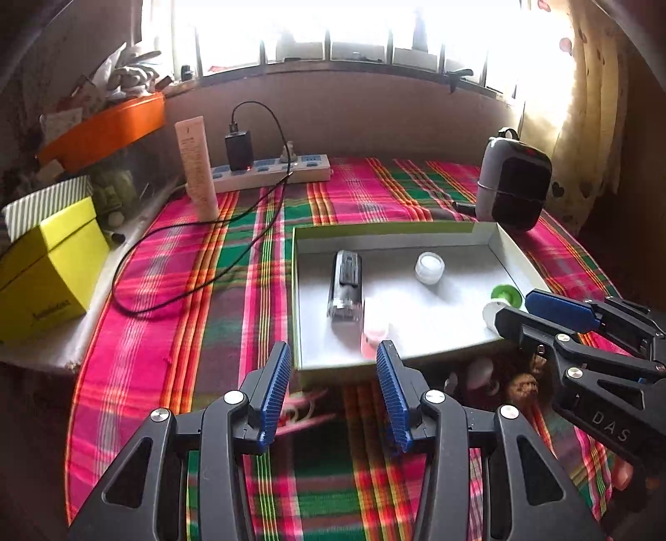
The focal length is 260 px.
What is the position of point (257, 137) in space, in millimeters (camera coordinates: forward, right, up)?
(475, -164, 313)

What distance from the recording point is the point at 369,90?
17.32 inches

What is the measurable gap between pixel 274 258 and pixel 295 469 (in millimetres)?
199

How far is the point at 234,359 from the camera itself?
18.3 cm

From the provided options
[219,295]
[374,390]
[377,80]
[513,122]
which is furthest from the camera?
[513,122]

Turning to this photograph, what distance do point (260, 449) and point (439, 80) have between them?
701 millimetres

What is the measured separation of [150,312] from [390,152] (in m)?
0.569

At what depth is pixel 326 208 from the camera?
32.9cm

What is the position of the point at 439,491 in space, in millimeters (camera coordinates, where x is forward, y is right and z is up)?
(40, 24, -47)

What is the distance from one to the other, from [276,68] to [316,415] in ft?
1.935

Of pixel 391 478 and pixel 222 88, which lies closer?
pixel 391 478

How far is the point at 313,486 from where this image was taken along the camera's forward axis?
12.1 cm

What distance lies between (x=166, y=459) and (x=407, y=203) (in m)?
0.381

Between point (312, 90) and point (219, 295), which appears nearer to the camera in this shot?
point (219, 295)

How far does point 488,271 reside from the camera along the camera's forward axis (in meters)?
0.252

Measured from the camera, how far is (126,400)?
14.6cm

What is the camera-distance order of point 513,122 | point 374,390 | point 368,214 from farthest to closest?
point 513,122
point 368,214
point 374,390

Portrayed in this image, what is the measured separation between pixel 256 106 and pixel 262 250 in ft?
1.238

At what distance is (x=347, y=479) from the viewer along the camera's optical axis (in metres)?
0.125

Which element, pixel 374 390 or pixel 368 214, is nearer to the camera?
pixel 374 390

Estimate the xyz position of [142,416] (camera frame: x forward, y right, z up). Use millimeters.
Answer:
(139, -150, -106)

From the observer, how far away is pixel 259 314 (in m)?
0.215

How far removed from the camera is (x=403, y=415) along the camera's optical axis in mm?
71
